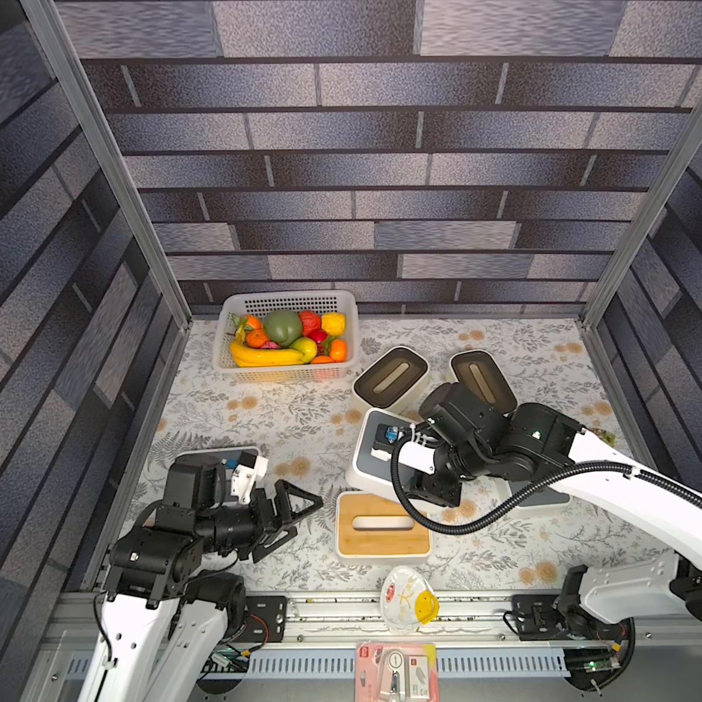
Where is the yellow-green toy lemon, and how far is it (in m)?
(306, 344), 1.061 m
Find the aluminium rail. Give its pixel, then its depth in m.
(463, 610), 0.781 m
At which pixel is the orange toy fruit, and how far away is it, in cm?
(338, 349), 108.5 cm
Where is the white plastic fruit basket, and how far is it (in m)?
(262, 335), 1.100 m
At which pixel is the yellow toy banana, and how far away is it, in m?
(244, 357), 1.020 m
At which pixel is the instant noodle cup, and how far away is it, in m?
(409, 604), 0.691 m
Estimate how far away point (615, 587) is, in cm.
58.4
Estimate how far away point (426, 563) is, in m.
0.818
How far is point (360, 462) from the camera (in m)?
0.662
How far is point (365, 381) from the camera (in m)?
1.032
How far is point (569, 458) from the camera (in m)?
0.447
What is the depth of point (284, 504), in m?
0.582
